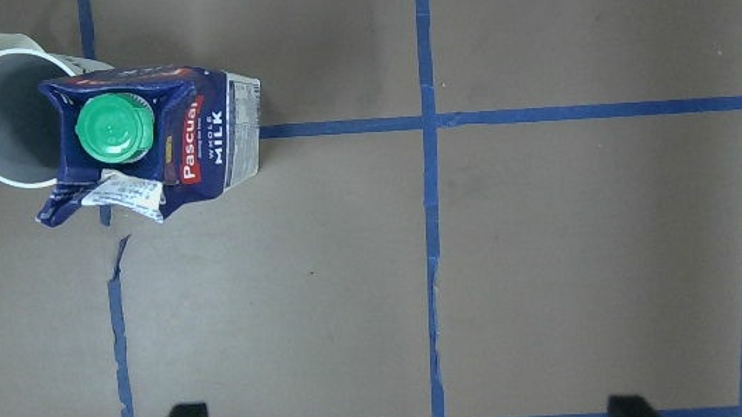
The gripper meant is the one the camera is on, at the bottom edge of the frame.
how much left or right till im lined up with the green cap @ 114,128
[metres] Left by 0.119 m.
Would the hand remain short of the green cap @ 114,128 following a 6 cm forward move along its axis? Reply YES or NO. YES.
